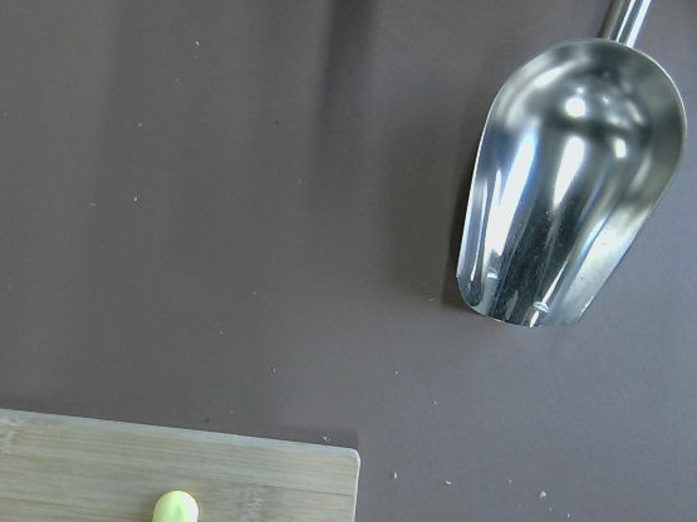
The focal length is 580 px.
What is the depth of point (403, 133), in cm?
32.9
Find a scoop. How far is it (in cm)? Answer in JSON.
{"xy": [584, 134], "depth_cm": 30.4}
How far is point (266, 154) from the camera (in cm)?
32.9
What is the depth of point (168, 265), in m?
0.33
